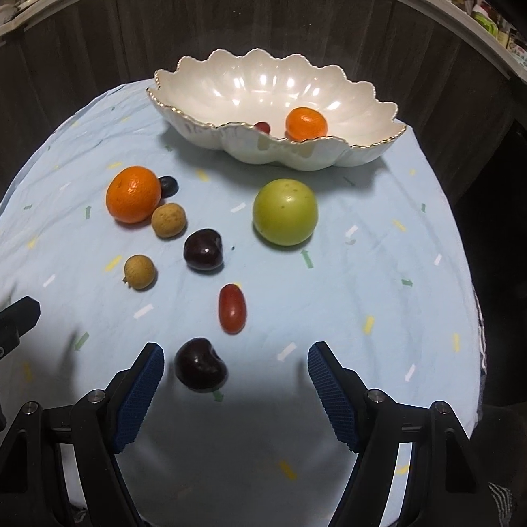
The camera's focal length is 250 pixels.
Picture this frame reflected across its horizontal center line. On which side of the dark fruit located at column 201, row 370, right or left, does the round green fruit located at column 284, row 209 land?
right

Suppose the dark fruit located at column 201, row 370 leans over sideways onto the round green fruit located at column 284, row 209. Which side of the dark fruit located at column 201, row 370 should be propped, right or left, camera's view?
right

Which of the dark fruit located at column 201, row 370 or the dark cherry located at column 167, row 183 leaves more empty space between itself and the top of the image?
the dark fruit

